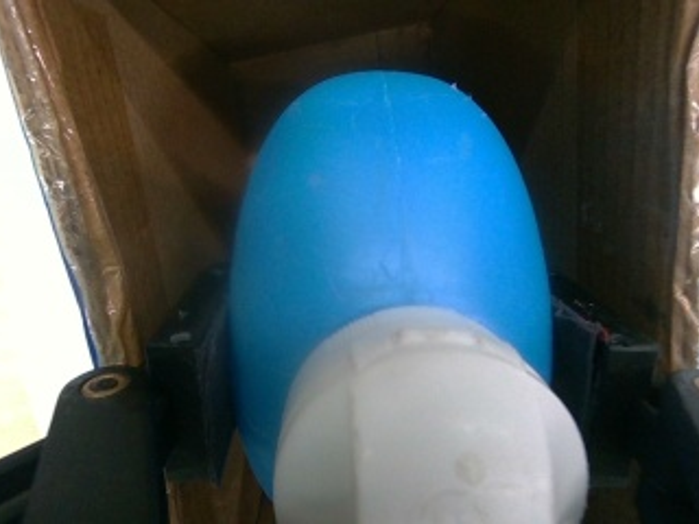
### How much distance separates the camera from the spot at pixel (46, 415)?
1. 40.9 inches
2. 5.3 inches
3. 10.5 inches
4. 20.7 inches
3.

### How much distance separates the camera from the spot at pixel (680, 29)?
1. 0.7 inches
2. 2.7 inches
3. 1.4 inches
2.

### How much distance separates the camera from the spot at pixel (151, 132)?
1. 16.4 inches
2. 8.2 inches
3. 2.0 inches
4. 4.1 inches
4.

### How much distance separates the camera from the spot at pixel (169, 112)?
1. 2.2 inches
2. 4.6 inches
2.

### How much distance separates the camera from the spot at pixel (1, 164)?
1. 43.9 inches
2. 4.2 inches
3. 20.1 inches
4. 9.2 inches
4.

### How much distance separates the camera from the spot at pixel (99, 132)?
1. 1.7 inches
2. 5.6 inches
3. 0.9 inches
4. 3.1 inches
4.

